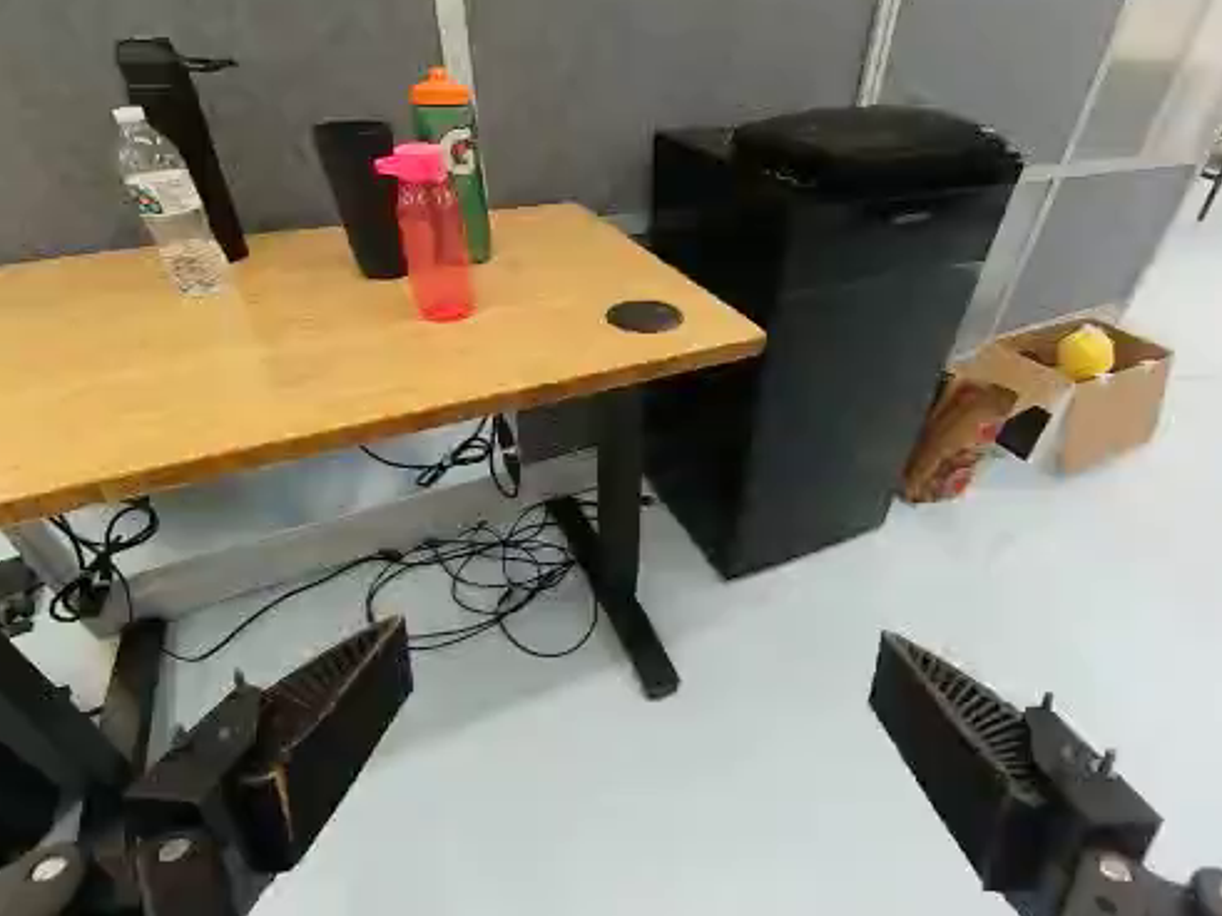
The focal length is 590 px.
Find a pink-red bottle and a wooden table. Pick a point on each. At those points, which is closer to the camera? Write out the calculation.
Pink-red bottle: at (436, 262), depth ≈ 66.5 cm
Wooden table: at (322, 392), depth ≈ 58.2 cm
Depths: 58.2 < 66.5
Answer: wooden table
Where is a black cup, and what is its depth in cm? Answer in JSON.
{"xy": [357, 200], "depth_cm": 73.8}
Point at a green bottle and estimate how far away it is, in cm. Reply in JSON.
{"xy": [466, 158], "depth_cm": 76.8}
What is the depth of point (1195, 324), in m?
2.587
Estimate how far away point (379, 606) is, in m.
1.270
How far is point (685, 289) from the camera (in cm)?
81.7
